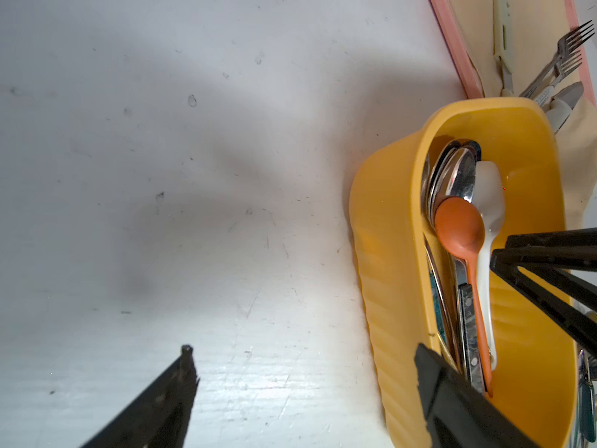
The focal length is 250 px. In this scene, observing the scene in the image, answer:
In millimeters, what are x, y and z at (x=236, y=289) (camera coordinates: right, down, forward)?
(-35, 34, 142)

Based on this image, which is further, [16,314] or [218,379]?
[218,379]

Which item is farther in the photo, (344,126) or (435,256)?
(435,256)

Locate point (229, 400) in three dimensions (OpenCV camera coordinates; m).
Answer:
(-0.038, 0.091, 0.141)

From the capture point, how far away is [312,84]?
16.1 cm

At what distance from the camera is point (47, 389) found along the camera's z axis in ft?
0.354

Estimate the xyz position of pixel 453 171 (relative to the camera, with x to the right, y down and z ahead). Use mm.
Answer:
(113, -36, 178)

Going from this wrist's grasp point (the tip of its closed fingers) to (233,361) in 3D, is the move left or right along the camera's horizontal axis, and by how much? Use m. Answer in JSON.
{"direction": "left", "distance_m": 0.039}

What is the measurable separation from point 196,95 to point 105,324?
0.366ft

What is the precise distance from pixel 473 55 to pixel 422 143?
198mm

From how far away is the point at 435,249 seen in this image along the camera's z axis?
8.04 inches

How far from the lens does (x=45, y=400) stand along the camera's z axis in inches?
4.24

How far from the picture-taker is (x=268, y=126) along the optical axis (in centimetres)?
14.8

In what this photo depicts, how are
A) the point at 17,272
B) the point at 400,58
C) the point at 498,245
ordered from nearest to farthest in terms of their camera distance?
the point at 17,272
the point at 400,58
the point at 498,245

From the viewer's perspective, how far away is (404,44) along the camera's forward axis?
0.197 meters

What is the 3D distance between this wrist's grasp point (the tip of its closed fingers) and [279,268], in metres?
0.063

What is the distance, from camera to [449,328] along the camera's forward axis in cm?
20.5

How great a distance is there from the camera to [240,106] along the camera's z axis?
0.141 metres

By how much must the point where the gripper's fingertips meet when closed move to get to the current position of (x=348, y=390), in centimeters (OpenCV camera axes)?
(3.2, 6.1, 8.1)

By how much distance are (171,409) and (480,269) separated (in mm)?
250

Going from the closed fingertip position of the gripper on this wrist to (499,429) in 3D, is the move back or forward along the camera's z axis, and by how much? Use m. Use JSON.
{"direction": "back", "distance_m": 0.037}

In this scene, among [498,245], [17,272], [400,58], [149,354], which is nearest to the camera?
[17,272]

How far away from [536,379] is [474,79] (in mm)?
256

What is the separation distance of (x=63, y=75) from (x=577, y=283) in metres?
0.269

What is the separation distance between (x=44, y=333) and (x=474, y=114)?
0.230m

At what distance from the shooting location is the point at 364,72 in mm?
179

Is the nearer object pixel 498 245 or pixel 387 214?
pixel 387 214
